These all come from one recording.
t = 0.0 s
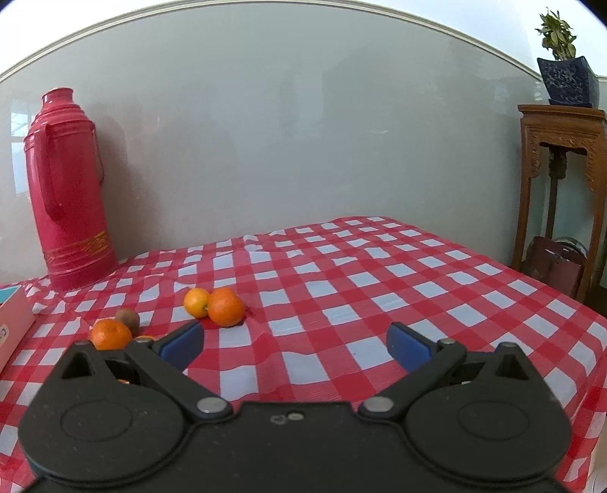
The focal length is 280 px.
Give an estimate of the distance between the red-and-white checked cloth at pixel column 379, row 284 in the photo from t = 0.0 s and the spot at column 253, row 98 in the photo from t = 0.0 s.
Roughly 43.0 cm.
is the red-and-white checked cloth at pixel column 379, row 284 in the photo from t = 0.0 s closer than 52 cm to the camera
Yes.
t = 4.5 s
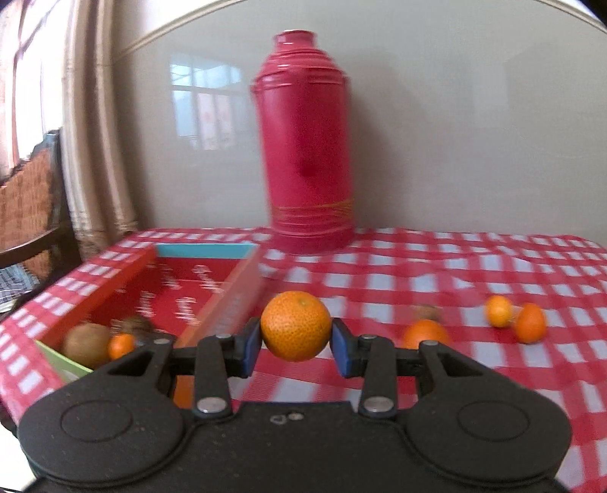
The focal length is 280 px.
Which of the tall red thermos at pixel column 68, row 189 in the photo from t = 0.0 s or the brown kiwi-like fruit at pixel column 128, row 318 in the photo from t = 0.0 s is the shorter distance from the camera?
The brown kiwi-like fruit.
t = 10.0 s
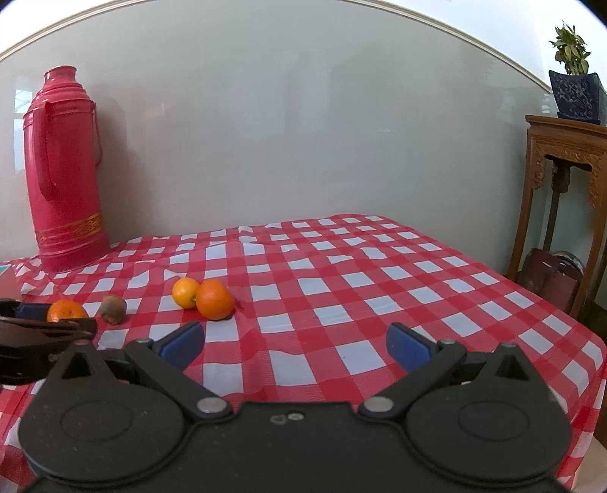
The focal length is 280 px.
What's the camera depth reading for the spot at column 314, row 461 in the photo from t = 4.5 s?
Roughly 4.1 cm.
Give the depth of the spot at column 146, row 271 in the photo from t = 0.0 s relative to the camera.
Roughly 41.9 cm.
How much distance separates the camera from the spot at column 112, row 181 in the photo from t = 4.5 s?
Roughly 61.3 cm.
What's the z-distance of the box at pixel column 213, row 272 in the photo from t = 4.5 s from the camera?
Roughly 37.3 cm.
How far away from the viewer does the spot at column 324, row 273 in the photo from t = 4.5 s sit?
Roughly 37.7 cm.
